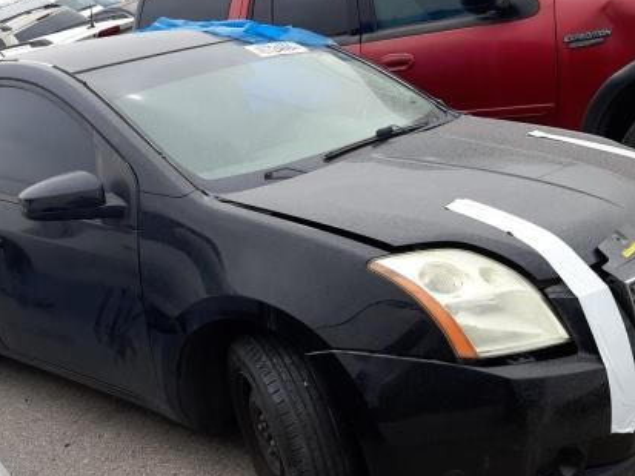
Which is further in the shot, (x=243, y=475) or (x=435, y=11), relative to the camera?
(x=435, y=11)

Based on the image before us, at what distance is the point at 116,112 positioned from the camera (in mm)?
3077

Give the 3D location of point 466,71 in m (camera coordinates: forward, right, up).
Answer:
(4.63, 0.77, 0.86)

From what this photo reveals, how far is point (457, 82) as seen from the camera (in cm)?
468

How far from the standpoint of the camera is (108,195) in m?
2.97

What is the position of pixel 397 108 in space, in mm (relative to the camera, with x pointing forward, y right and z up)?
(3600, 323, 527)

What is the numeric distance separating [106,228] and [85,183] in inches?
7.2

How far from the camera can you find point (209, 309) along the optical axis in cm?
264

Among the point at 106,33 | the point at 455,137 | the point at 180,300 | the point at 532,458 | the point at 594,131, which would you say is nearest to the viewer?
the point at 532,458

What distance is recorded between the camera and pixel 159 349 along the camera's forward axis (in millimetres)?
2865

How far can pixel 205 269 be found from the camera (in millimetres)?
2657

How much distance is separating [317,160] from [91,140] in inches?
31.9

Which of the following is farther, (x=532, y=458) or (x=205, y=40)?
(x=205, y=40)

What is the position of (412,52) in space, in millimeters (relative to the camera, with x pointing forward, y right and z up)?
(4779, 509, 994)

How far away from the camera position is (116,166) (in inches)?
118

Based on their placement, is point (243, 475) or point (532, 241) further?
point (243, 475)

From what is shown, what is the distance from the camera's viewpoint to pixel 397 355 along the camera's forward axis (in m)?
2.26

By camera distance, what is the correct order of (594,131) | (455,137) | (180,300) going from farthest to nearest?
(594,131) > (455,137) > (180,300)

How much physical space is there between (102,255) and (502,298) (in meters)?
1.44

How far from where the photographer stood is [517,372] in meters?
2.18

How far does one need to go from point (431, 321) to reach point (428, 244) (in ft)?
0.77

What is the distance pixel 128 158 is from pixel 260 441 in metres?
1.05

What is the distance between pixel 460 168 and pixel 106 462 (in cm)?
179
